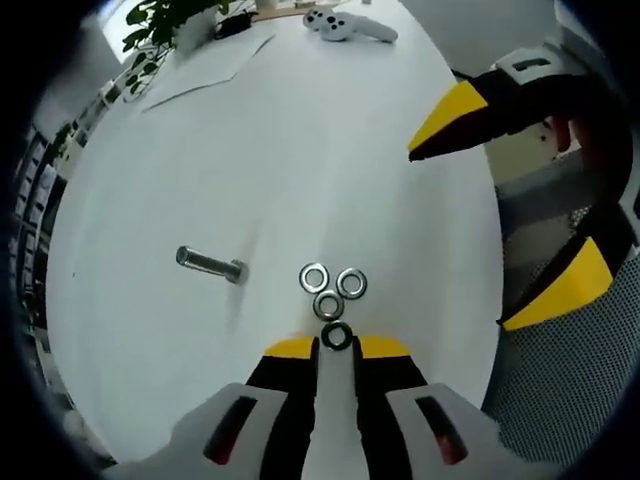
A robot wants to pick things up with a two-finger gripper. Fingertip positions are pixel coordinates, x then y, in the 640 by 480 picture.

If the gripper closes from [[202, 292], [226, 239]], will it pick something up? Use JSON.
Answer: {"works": true}

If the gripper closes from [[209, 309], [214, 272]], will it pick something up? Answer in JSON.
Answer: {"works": false, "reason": "finger_hits_object"}

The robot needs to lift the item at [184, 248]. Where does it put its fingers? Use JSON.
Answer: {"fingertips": [[211, 284], [216, 247]]}

